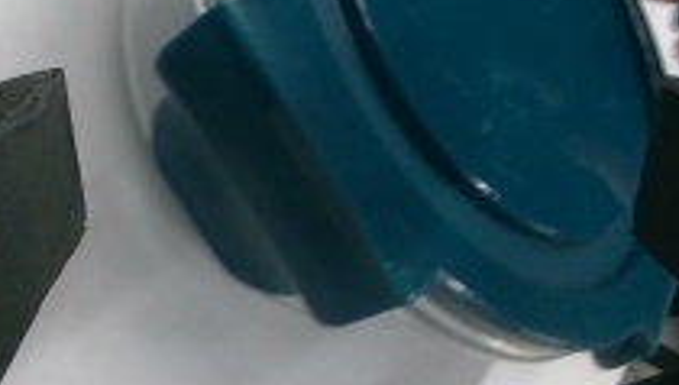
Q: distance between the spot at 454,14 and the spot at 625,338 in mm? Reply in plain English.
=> That's roughly 73mm.
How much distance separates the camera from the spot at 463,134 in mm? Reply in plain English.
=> I'd estimate 122mm.
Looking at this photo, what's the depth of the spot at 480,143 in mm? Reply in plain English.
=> Close to 125mm.
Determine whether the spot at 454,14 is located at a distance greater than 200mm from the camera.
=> No.
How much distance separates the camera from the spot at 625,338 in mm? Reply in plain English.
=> It's about 144mm away.
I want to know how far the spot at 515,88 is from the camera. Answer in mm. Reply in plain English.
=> It's about 138mm away.
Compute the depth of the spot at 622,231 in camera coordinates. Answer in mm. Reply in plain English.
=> About 149mm.
